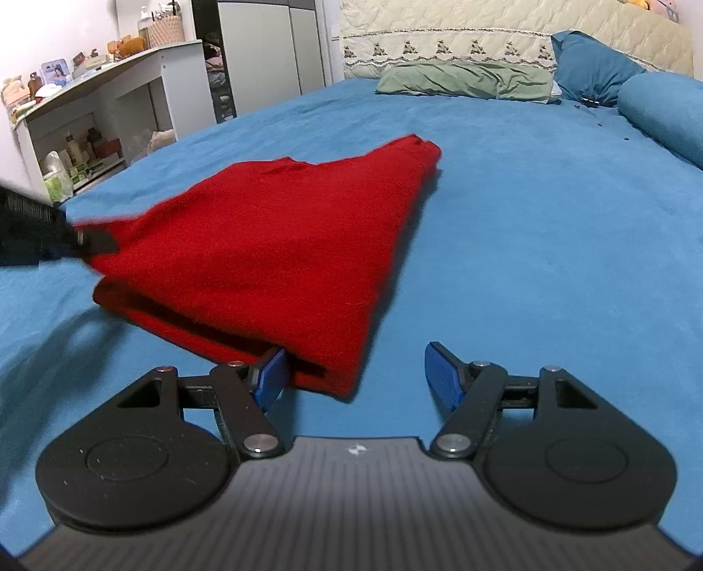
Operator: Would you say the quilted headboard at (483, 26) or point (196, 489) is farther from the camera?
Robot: quilted headboard at (483, 26)
